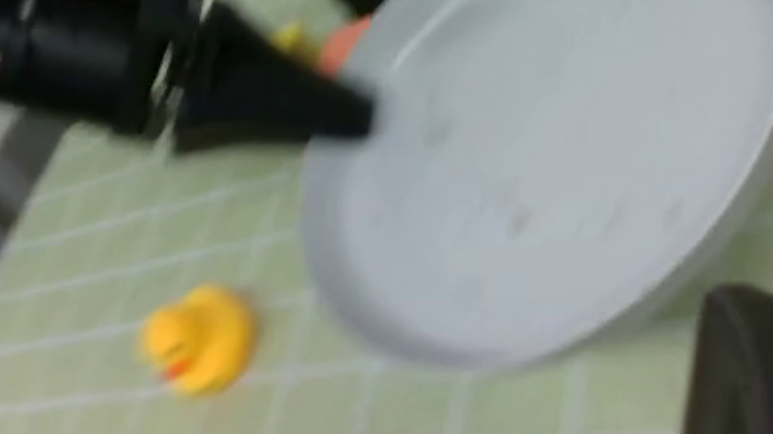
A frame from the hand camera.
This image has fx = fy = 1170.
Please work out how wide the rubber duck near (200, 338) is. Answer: 47 mm
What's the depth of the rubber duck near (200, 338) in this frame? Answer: 521 mm
